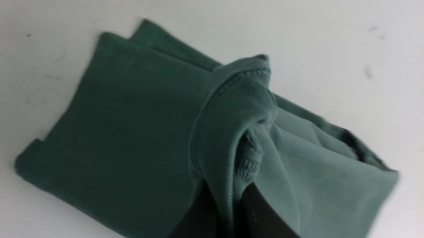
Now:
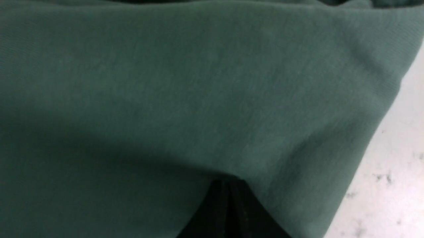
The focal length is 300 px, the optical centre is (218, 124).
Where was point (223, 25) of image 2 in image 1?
[286, 127]
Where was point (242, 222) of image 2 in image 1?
on the gripper
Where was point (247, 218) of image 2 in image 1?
on the gripper
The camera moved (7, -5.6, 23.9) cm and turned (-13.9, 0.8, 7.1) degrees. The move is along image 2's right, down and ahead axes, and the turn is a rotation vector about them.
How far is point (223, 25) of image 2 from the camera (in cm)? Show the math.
Match in image 1: (286, 127)
Lens distortion: small
Corrected for the turn = (286, 127) rotated by (13.9, -0.8, -7.1) degrees = (279, 45)
Parallax in x = 279 - 223 = 56 px
Pixels from centre = 279 - 218 = 61 px
Depth = (focal length · move right - pixels from centre · move ahead) / parallax = (300 · 7 - 61 · 23.9) / 56 = (2100 - 1457.9) / 56 = 642.1 / 56 = 11.5 cm
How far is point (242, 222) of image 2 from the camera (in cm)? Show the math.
Match in image 1: it moves with the camera, so can't triangulate
Depth ≈ 8.3 cm
